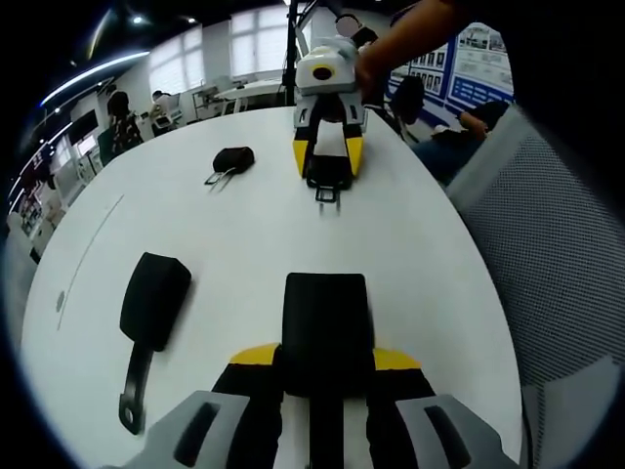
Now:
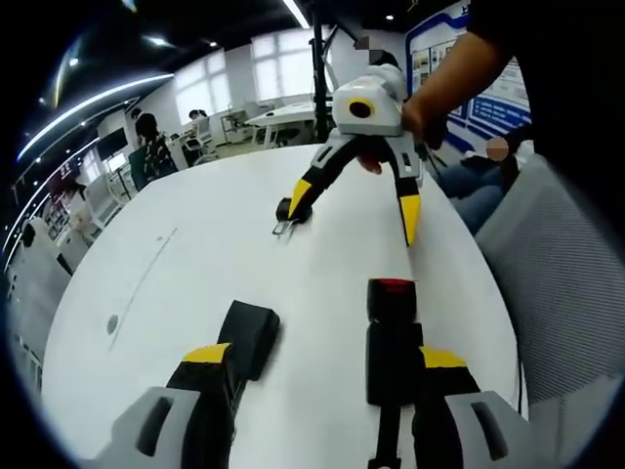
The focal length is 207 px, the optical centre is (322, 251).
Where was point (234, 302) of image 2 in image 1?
[145, 254]
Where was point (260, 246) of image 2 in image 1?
[192, 199]
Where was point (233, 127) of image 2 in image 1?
[205, 103]
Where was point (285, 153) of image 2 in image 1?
[243, 117]
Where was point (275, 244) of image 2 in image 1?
[207, 195]
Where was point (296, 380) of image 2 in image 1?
[203, 351]
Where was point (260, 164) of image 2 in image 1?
[215, 128]
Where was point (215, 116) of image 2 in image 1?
[187, 93]
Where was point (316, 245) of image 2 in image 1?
[250, 193]
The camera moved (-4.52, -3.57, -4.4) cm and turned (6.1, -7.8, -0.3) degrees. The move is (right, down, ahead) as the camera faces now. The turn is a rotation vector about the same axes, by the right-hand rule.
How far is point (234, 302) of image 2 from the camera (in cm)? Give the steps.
In image 1: (145, 254)
Lens distortion: too large to triangulate
Depth by eye ≈ 19.4 cm
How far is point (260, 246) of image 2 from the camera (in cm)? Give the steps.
In image 1: (192, 199)
Lens distortion: too large to triangulate
Depth by eye ≈ 29.6 cm
